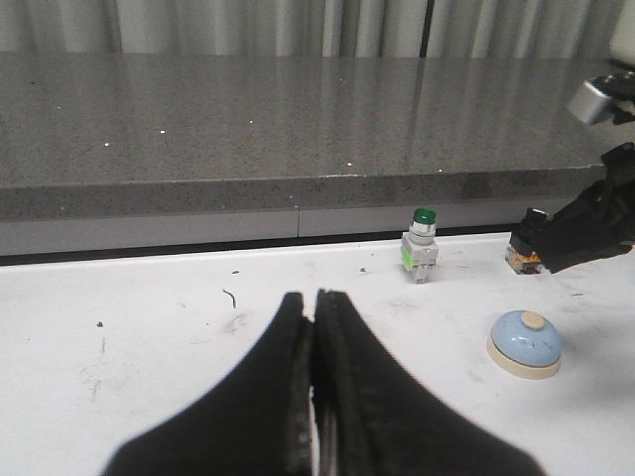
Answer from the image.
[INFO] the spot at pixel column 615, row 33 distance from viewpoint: 114.7 centimeters
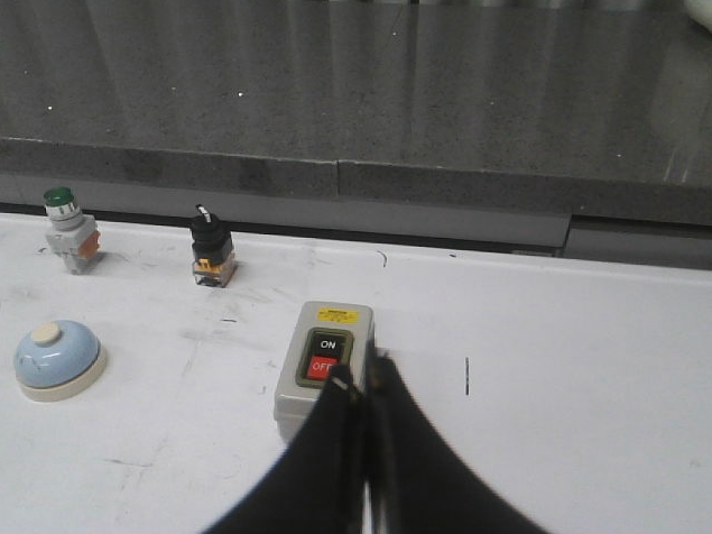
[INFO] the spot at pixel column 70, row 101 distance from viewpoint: 63.1 centimeters
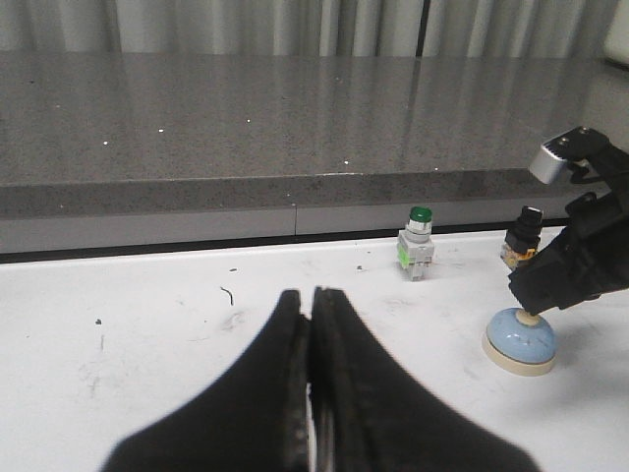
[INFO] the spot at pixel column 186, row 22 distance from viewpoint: 109.8 centimeters
